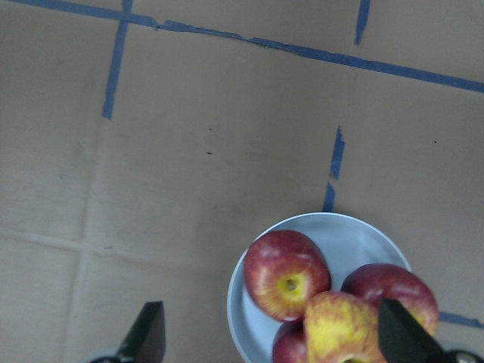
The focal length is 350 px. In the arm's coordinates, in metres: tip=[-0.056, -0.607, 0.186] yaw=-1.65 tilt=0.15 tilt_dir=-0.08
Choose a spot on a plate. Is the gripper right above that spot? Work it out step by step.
Plate: at (350, 243)
Going straight down, the gripper lands at: (259, 261)
Gap right in the picture ~ 0.093 m
Gap up in the picture ~ 0.004 m
Picture right, in the arm's axes = (cos(yaw), sin(yaw)) = (cos(-1.65), sin(-1.65)) = (-0.079, -0.997)
Picture up, in the arm's axes = (-sin(yaw), cos(yaw)) = (0.997, -0.079)
Move = gap right * picture right + gap up * picture up = 0.093 * (-0.079, -0.997) + 0.004 * (0.997, -0.079) = (-0.003, -0.093) m
Target = tip + move = (-0.056, -0.607) + (-0.003, -0.093) = (-0.059, -0.700) m
Length of the move = sqrt((-0.003)**2 + (-0.093)**2) = 0.093 m
Lined up (within 0.02 m)? 0.093 >= 0.02, so no
